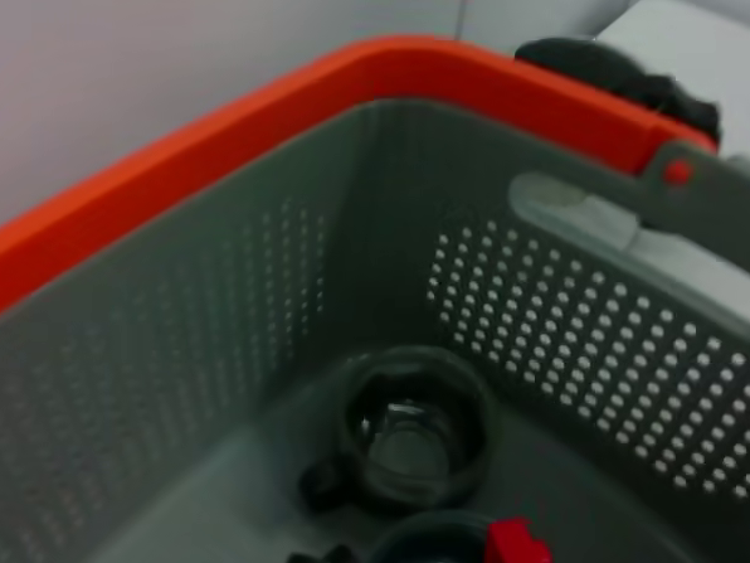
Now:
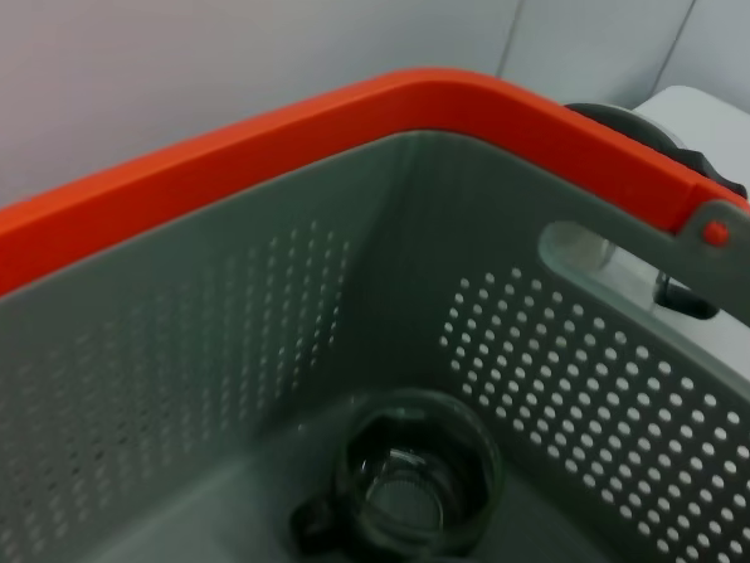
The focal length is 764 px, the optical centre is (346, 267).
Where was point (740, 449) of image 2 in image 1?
[724, 372]
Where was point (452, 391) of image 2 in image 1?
[443, 342]
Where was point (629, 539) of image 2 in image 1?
[628, 462]
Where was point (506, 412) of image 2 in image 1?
[498, 355]
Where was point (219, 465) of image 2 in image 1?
[229, 441]
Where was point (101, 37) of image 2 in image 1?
[41, 58]
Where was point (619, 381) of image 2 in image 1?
[602, 318]
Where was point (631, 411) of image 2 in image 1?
[616, 345]
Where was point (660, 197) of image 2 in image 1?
[620, 140]
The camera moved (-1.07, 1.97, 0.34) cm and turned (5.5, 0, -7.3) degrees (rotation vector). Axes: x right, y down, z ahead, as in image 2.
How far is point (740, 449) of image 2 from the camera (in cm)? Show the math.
Match in image 1: (724, 372)
Lens distortion: small
With the camera's turn undone = (724, 372) rotated by (-5.5, 0, 7.3) degrees = (711, 496)
Shift in y = 496 − 449 = 47 px
Pixels from centre = 496 − 267 = 229 px
Depth = (focal length × move down − pixels from centre × move ahead) ÷ shift = (764 × 1.97 − 229 × 0.34) ÷ 47 = (1505.08 − 77.86) ÷ 47 = 1427.22 ÷ 47 = 30.4 cm
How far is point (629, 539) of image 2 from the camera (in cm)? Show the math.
Match in image 1: (628, 462)
Lens distortion: small
With the camera's turn undone = (628, 462) rotated by (-5.5, 0, 7.3) degrees = (604, 578)
Shift in y = 578 − 539 = 39 px
Pixels from centre = 578 − 267 = 311 px
Depth = (focal length × move down − pixels from centre × move ahead) ÷ shift = (764 × 1.97 − 311 × 0.34) ÷ 39 = (1505.08 − 105.74) ÷ 39 = 1399.34 ÷ 39 = 35.9 cm
